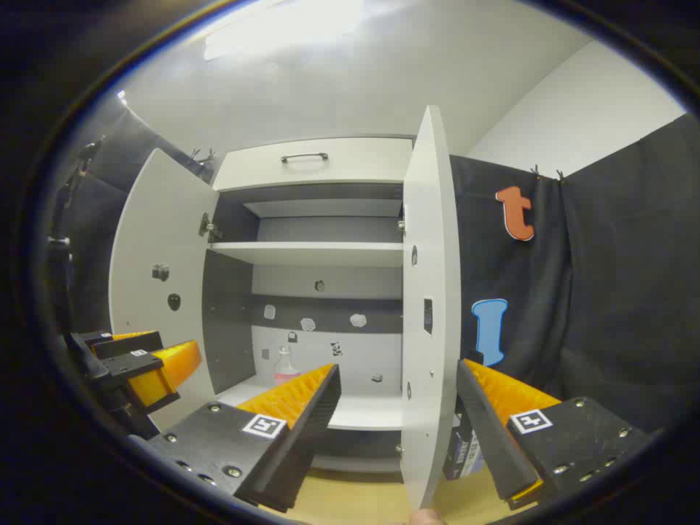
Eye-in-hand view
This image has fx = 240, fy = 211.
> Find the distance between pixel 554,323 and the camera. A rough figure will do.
~64 cm
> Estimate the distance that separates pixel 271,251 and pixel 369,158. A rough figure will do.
~33 cm
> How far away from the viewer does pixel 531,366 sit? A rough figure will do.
~64 cm
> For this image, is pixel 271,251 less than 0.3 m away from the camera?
No
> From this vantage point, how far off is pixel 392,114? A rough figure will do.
~143 cm
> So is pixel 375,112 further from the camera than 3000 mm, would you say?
No
